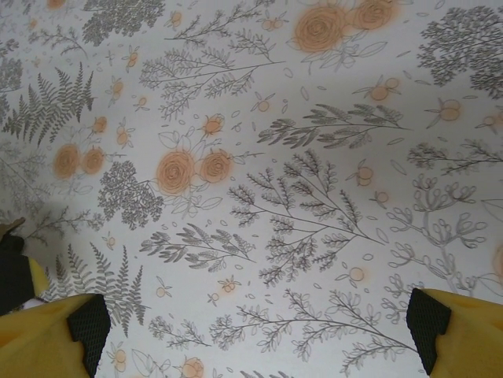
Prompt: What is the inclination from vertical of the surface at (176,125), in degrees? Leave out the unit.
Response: 90

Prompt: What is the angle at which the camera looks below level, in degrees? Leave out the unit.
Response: 65

